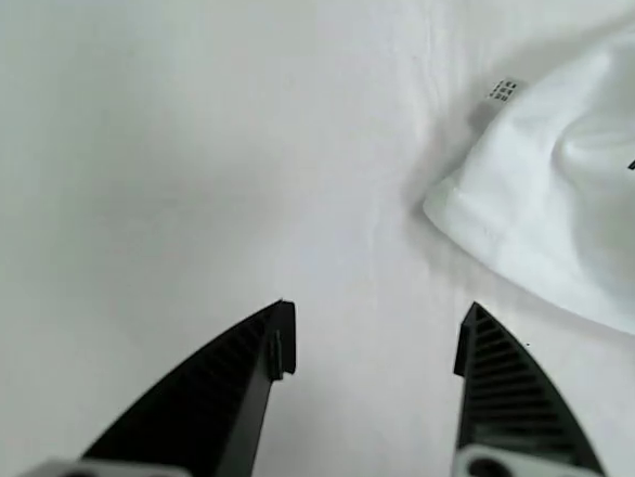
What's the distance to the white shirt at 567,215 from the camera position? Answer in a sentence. The scene depth at the white shirt at 567,215 is 21.4 cm.
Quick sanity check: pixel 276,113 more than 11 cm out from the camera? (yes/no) yes
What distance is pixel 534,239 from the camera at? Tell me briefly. The z-distance from the camera to pixel 534,239 is 21.7 cm.
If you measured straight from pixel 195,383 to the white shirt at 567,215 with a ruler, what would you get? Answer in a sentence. Pixel 195,383 and the white shirt at 567,215 sit about 17.8 cm from each other.
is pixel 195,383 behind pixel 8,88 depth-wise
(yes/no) no
